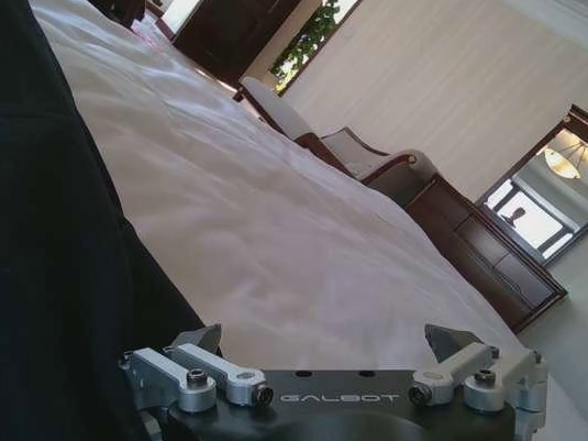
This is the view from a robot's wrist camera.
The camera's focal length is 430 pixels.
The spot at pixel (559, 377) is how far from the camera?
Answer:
2.81 m
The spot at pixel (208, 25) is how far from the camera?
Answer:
4.61 m
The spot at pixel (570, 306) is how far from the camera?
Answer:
2.86 m
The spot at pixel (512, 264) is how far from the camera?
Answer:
2.69 m
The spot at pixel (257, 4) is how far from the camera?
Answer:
4.73 m
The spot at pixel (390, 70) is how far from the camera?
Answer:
4.02 m
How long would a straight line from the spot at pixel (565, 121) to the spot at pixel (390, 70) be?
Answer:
1.58 m
